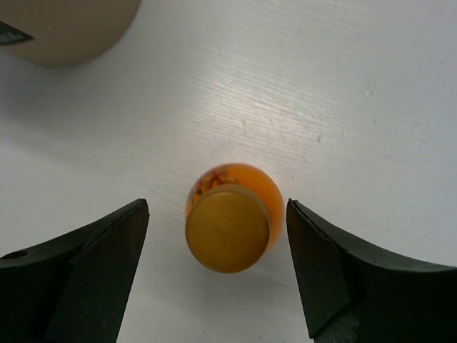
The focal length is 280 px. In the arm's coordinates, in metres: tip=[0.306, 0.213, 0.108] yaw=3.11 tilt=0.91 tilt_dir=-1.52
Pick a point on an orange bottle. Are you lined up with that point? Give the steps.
Orange bottle: at (231, 214)
Where the gripper would land if lowered vertically: (216, 206)
Error right in the image ≈ 0.010 m
Error up in the image ≈ -0.001 m
Image right, in the arm's axes = (cos(yaw), sin(yaw)) = (cos(3.11), sin(3.11)) = (-1.000, 0.032)
Image up, in the arm's axes = (-sin(yaw), cos(yaw)) = (-0.032, -1.000)
Move = error right · image right + error up · image up = 0.010 · (-1.000, 0.032) + (-0.001) · (-0.032, -1.000) = (-0.010, 0.001) m
Target = tip + move = (0.306, 0.213) + (-0.010, 0.001) = (0.296, 0.214) m
Distance to move = √((-0.010)² + 0.001²) = 0.010 m
Lined up (within 0.02 m)? 0.010 < 0.02, so yes
